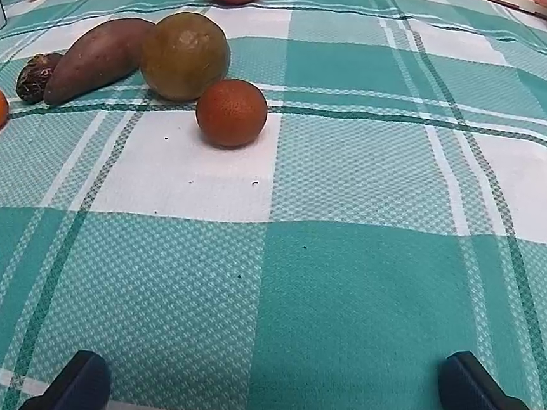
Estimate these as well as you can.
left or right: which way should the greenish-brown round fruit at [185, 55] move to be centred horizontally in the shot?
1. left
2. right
2. right
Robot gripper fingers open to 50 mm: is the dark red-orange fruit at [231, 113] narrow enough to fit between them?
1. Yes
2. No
1. Yes
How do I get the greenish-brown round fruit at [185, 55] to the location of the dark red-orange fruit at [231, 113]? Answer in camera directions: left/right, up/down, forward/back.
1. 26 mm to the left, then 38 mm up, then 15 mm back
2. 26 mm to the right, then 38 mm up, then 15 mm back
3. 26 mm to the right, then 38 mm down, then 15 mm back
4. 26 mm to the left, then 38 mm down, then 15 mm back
3. 26 mm to the right, then 38 mm down, then 15 mm back
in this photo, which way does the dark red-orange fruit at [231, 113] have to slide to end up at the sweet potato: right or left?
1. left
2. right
1. left
